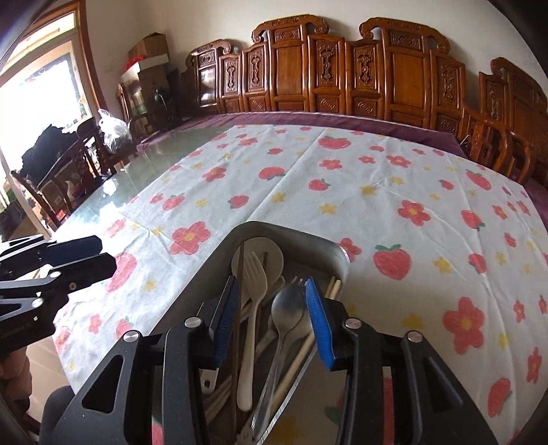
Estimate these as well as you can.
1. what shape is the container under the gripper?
It's a deep rectangle with rounded corners.
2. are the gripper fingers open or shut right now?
open
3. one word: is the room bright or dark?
bright
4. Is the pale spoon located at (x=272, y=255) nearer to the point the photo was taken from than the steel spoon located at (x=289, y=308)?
no
